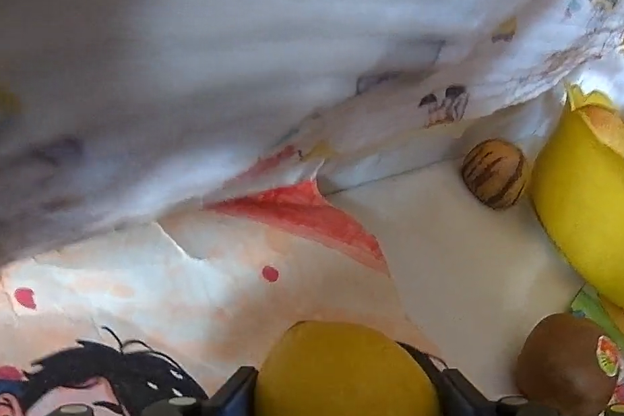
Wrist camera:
[request] What depth does the camera see the kiwi at [559, 373] at?
[reply] 22.2 cm
[request] Tell me how wide the striped fruit is.
[reply] 4.9 cm
[request] Report the depth value at the striped fruit.
[reply] 34.1 cm
